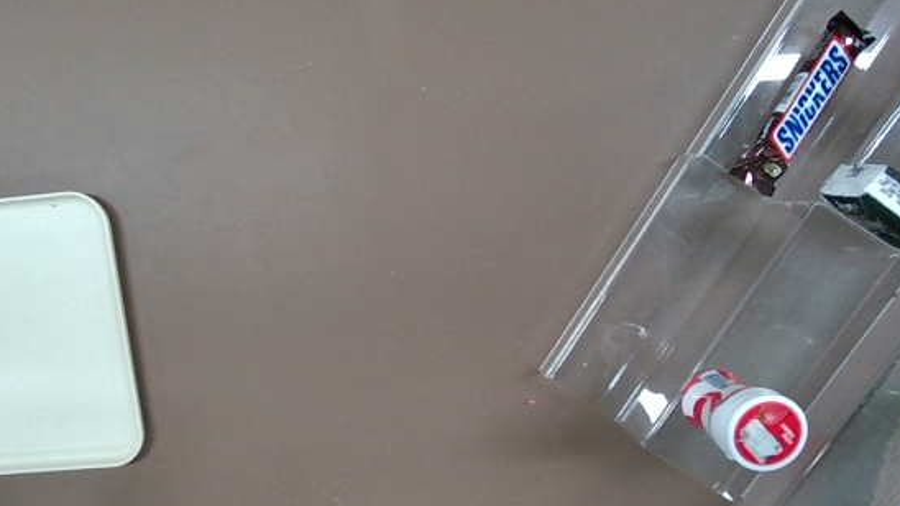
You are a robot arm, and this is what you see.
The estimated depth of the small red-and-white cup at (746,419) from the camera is 395 mm.
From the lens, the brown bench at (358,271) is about 589 mm away.
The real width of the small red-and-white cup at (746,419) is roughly 47 mm.
